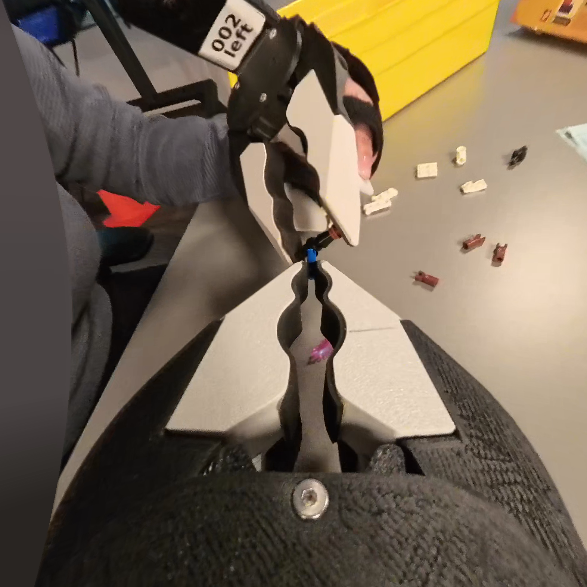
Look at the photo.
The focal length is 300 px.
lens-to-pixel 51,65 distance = 0.293 m
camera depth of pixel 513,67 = 0.333 m
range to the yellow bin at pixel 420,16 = 0.285 m
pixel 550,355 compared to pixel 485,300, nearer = pixel 550,355
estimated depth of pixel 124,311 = 0.394 m
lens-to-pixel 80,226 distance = 0.300 m
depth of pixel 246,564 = 0.044 m
